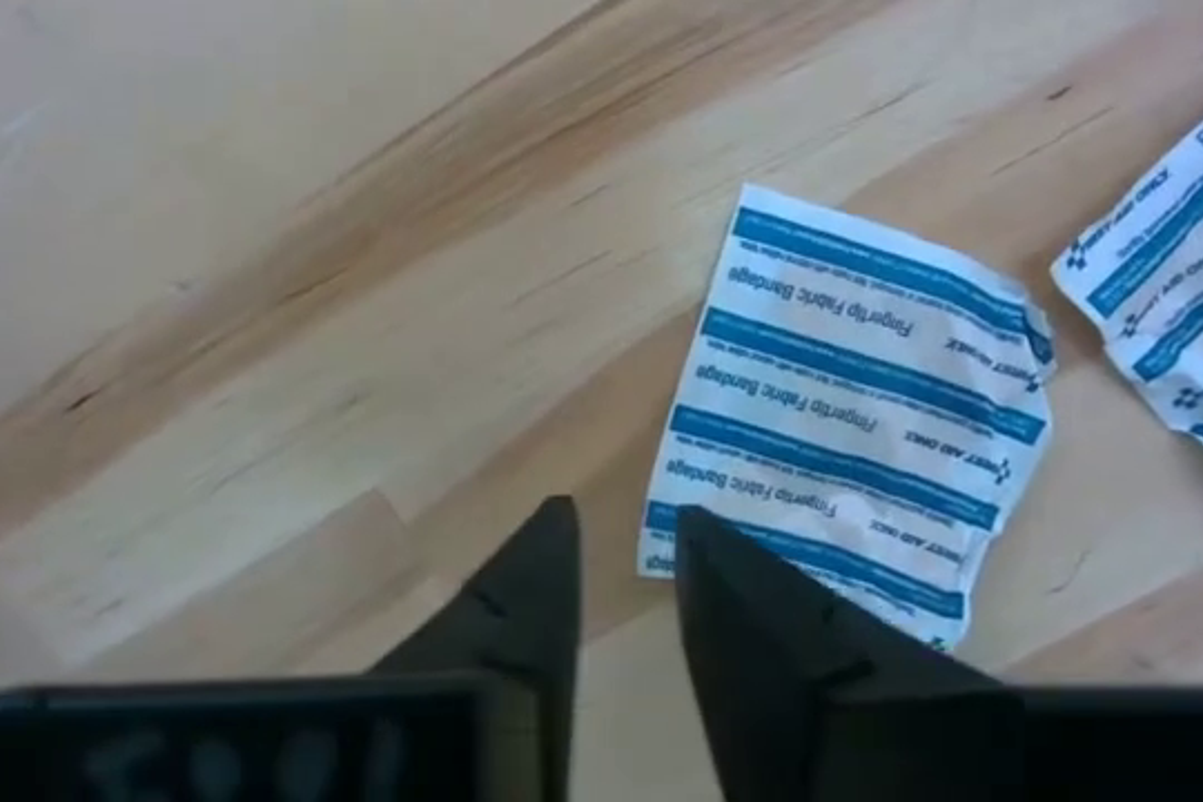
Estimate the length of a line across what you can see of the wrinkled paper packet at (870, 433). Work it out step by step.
Real size ≈ 6.0 cm
Opposite edges: (682, 375), (1029, 482)
Size in pixels = √((1029 − 682)² + (482 − 375)²) = 363 px
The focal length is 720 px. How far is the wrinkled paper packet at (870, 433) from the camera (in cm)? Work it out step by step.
Depth = focal length × real size ÷ size in pixels = 720 × 6.0 ÷ 363 = 11.9 cm
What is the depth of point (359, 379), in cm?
11.6
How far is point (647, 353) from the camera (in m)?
0.114
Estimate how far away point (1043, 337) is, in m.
0.112
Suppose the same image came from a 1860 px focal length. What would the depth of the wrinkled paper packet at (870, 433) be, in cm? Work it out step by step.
Depth = focal length × real size ÷ size in pixels = 1860 × 6.0 ÷ 363 = 30.7 cm
